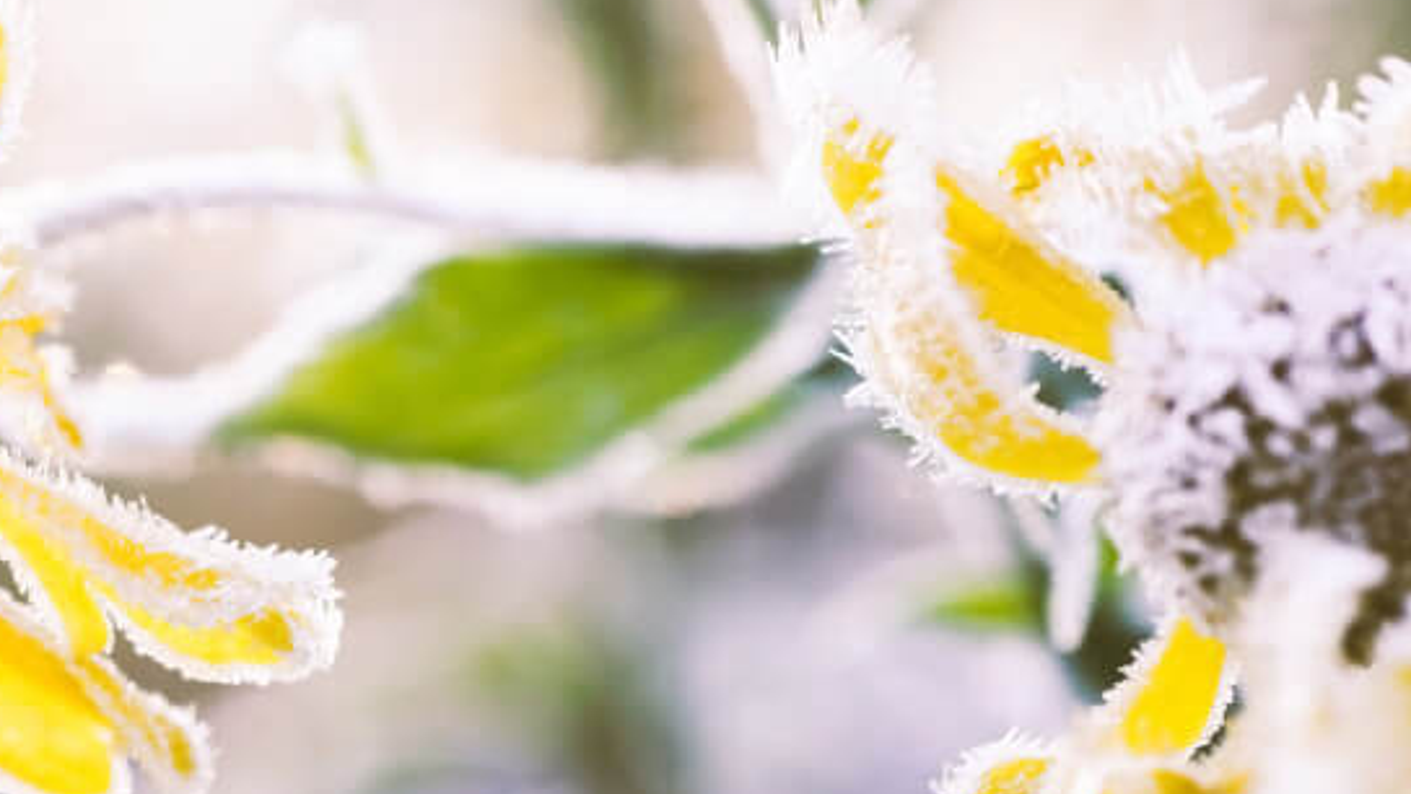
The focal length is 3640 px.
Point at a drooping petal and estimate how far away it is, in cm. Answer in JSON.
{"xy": [922, 263], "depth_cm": 11.1}
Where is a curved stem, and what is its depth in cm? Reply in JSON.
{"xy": [418, 198], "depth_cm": 13.0}
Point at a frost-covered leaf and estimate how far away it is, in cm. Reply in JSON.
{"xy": [535, 372], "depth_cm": 14.1}
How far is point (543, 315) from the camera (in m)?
0.14
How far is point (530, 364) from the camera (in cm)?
14.1
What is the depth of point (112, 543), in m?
0.13
